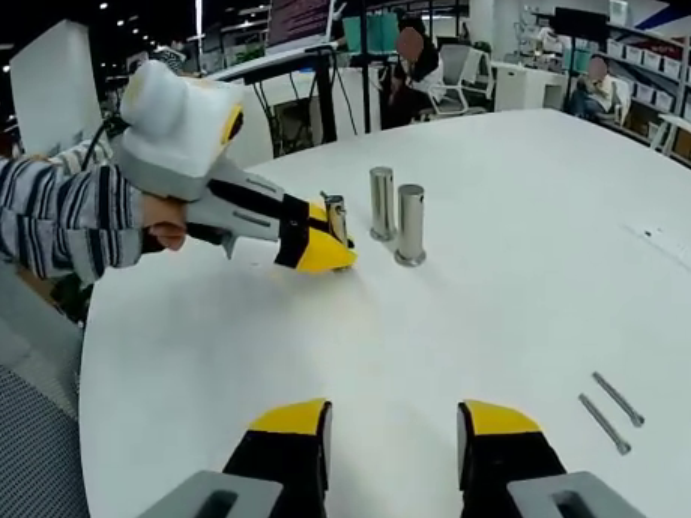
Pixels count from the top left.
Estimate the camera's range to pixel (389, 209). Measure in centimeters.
Around 27.3 cm.
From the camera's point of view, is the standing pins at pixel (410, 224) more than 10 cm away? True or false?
True.
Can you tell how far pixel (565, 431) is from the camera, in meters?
Around 0.127 m.
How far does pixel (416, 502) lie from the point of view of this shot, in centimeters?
Around 11.8 cm.
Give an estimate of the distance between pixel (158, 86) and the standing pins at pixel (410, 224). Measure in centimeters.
Around 19.5 cm.
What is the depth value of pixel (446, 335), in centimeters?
Around 19.7 cm.
